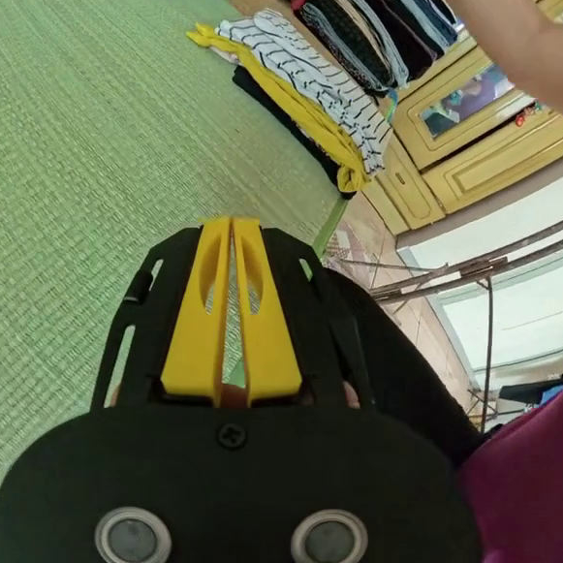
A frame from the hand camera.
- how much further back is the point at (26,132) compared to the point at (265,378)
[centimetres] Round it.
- about 15 centimetres
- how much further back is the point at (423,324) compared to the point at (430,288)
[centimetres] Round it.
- about 101 centimetres
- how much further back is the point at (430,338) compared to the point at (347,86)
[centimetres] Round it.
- about 201 centimetres
